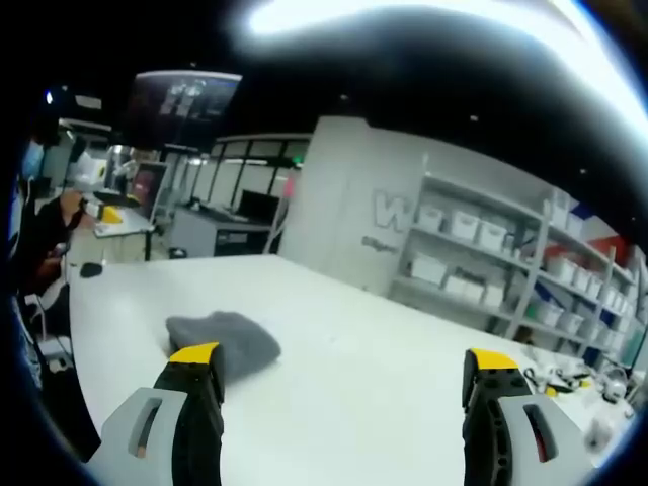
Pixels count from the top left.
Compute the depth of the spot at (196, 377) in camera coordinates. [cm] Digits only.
6.6
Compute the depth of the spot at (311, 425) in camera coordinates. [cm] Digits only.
26.6
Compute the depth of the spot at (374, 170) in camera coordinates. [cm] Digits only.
277.6
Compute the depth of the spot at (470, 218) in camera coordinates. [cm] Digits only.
179.8
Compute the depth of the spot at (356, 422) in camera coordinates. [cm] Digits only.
29.3
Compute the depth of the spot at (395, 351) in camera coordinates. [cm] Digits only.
58.7
